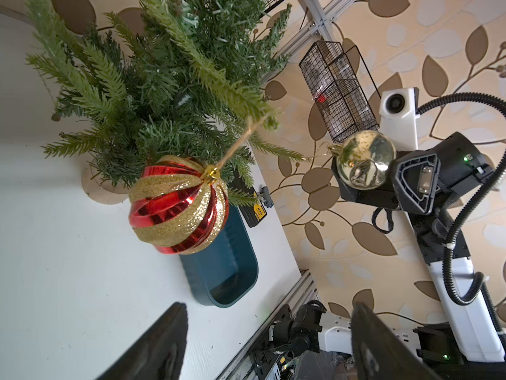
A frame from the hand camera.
Estimate how far the shiny gold ball located at column 365, row 154 sits to the left or right of the gripper tips. Reply in plain English.
Answer:
Relative to the jaws, the side-to-side position of the shiny gold ball located at column 365, row 154 is 3.8 inches to the right.
Depth estimate for the shiny gold ball located at column 365, row 154, please. Reply in plain English.
Answer:
The shiny gold ball located at column 365, row 154 lies at roughly 8.5 inches from the camera.
Gripper-frame vertical error to the shiny gold ball located at column 365, row 154? Reply in plain English.
Answer:
In the gripper's frame, the shiny gold ball located at column 365, row 154 sits relative to its pointing line, up or down, at 0.9 inches up.
